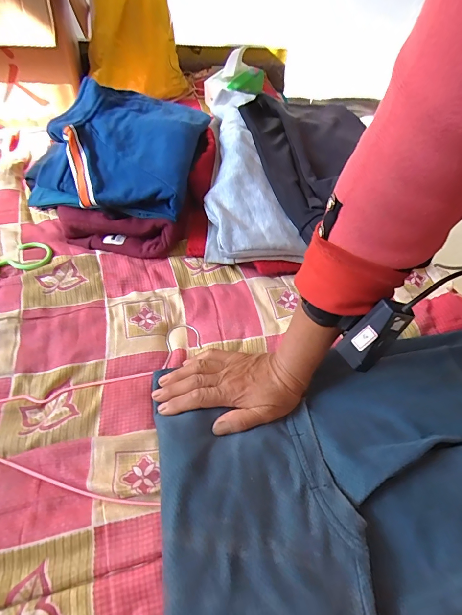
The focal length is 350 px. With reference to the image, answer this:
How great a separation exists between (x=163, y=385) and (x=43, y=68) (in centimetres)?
64.5

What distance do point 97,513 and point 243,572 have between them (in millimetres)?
137

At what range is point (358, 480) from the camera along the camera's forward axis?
1.067 ft

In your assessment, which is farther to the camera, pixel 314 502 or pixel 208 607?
pixel 314 502

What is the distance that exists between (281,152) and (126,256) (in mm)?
312

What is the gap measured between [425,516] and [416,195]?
286 millimetres

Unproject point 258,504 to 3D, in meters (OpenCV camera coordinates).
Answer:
(0.025, 0.178, 0.313)

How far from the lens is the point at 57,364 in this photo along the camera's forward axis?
1.338ft

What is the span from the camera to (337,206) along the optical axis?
0.897 feet

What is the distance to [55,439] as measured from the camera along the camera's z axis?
0.353 m

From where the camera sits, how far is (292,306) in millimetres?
501

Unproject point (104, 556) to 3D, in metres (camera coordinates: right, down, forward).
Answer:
(-0.107, 0.211, 0.295)

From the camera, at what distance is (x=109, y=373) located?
414 millimetres

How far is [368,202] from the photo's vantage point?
0.255 m

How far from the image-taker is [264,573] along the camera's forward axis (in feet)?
0.922

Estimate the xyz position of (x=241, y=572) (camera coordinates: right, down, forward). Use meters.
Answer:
(0.008, 0.213, 0.279)

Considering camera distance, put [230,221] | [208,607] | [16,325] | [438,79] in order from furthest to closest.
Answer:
[230,221] > [16,325] > [208,607] > [438,79]

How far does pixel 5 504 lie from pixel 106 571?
0.111 m

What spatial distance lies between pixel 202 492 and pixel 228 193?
0.406m

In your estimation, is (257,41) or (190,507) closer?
(190,507)

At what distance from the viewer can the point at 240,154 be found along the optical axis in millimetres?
575

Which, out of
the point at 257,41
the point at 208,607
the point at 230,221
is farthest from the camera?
the point at 257,41
